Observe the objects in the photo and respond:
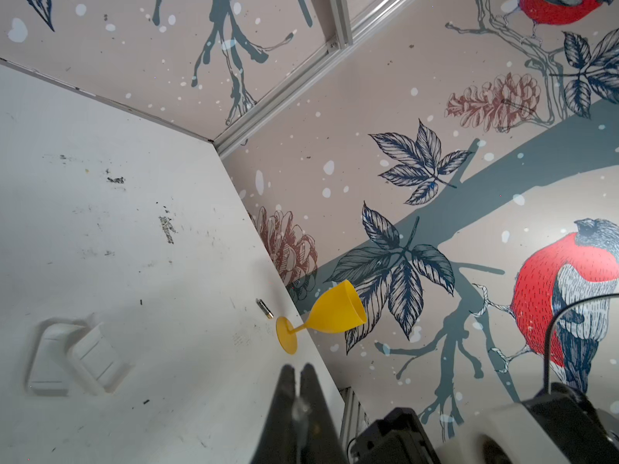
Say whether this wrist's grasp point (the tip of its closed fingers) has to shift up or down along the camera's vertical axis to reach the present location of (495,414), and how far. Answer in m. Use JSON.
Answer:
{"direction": "down", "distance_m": 0.025}

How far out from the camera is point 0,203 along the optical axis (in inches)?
8.89

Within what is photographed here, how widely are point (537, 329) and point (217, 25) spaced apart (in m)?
0.856

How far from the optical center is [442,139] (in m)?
0.602

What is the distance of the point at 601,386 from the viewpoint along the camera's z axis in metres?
0.572

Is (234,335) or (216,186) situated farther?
(216,186)

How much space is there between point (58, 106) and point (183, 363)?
356 mm

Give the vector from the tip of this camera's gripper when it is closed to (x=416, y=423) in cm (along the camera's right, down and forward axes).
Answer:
(7.7, 7.1, 8.7)

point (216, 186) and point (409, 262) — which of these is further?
point (409, 262)

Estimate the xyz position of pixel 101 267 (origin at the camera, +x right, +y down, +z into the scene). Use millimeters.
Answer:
(-233, 37, 280)

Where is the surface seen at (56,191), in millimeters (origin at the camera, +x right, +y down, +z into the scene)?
(-282, -42, 274)

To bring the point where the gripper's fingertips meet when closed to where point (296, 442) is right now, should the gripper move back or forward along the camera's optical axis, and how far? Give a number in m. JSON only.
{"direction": "back", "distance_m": 0.028}

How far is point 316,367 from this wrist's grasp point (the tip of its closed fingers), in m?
0.566

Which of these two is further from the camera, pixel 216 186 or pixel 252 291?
pixel 216 186

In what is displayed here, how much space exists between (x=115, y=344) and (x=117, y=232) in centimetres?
13.0

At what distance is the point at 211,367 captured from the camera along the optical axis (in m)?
0.352

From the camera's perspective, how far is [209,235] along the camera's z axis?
0.483m

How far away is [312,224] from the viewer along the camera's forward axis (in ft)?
2.310

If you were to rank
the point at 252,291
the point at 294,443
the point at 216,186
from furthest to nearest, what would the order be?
1. the point at 216,186
2. the point at 252,291
3. the point at 294,443

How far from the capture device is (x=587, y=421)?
0.114m

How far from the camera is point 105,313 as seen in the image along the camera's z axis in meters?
0.264

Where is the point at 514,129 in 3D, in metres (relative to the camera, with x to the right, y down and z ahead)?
(0.427, -0.200, 0.564)

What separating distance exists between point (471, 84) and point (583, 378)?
623 millimetres

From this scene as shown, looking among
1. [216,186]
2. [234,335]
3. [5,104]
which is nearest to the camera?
[5,104]

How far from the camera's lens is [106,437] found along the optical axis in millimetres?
220

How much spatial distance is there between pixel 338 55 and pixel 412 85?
193 mm

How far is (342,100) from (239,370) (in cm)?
60.2
